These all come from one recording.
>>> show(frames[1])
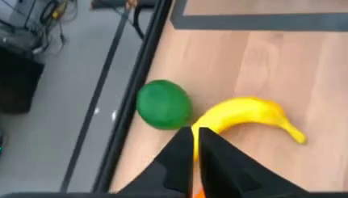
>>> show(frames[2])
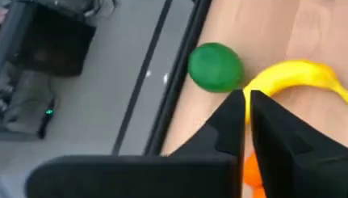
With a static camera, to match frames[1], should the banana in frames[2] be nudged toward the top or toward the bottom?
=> toward the bottom
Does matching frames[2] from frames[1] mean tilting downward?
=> yes
